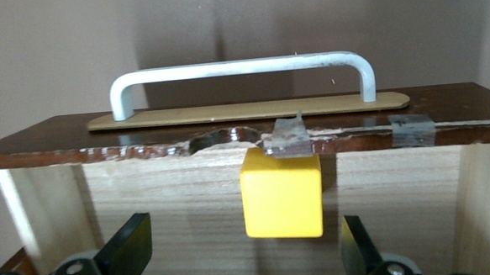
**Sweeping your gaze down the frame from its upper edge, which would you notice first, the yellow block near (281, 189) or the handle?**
the handle

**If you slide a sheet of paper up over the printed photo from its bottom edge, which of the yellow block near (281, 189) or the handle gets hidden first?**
the yellow block

